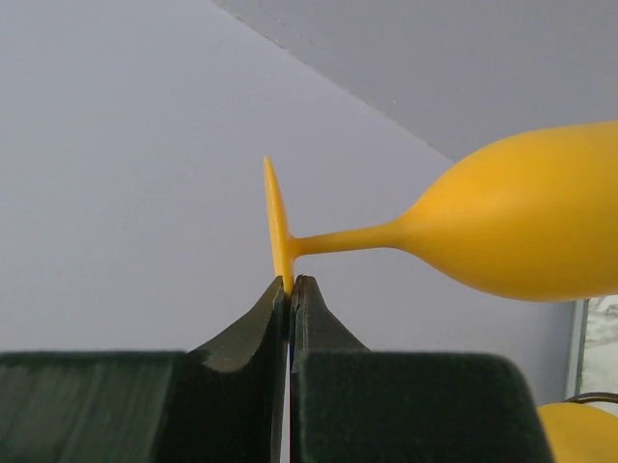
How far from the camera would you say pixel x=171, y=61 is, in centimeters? About 36.9 cm
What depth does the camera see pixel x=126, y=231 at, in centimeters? About 32.6 cm
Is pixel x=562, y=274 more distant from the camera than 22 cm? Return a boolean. False
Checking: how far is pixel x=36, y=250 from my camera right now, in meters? About 0.298 m
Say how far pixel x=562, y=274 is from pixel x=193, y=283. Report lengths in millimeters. About 286 mm
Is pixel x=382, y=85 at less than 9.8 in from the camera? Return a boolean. False
